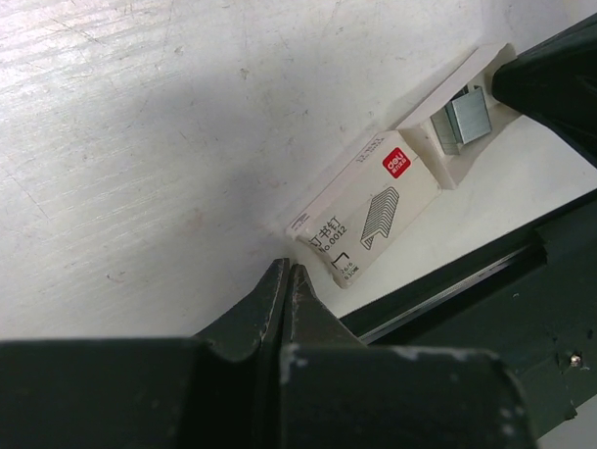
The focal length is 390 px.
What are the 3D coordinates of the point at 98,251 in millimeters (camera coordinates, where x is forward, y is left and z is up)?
(127, 66, -9)

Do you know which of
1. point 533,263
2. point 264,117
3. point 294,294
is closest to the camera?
point 294,294

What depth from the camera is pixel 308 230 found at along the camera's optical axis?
0.133m

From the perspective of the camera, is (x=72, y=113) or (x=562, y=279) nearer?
(x=72, y=113)

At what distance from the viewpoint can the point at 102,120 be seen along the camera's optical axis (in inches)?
4.58

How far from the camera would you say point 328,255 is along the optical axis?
5.39 inches

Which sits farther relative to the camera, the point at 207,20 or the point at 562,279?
the point at 562,279

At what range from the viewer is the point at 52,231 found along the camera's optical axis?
0.121m

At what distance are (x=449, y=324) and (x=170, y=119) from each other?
0.163 m

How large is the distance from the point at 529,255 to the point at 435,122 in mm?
113

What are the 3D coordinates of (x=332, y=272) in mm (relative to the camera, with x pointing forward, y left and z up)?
(144, -13, -18)

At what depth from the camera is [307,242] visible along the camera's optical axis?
0.444 feet

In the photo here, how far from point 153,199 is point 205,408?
0.099m

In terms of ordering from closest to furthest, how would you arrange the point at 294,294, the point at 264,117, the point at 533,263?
the point at 294,294, the point at 264,117, the point at 533,263

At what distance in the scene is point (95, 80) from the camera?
113 mm

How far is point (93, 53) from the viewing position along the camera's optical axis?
111 mm

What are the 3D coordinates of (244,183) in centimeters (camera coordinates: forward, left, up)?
(13.7, 1.9, 1.4)

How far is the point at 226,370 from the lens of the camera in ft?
0.137

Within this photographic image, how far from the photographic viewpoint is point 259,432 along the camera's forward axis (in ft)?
0.218

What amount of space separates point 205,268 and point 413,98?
0.102 meters

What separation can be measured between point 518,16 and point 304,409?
18.0 cm

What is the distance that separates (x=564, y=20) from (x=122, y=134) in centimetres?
18.2

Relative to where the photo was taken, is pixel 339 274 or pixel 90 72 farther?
pixel 339 274
